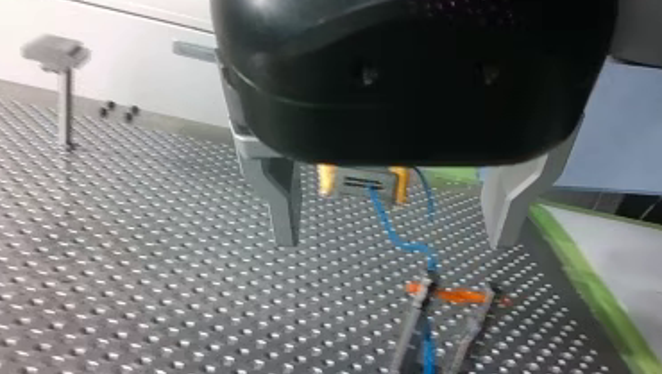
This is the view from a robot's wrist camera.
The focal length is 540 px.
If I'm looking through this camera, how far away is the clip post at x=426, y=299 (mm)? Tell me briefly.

Depth: 195mm.

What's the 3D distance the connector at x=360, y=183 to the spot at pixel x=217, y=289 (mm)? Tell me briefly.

Around 144mm, point to point.

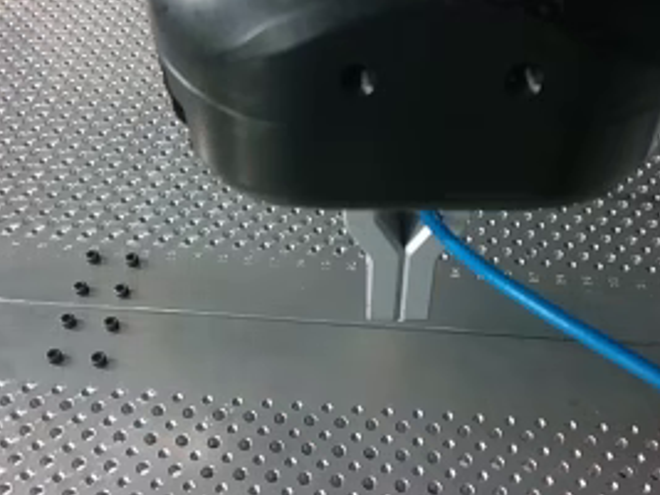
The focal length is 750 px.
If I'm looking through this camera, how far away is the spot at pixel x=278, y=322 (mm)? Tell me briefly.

Depth: 540mm.

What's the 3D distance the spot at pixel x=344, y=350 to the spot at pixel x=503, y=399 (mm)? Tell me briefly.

Around 113mm, point to point.

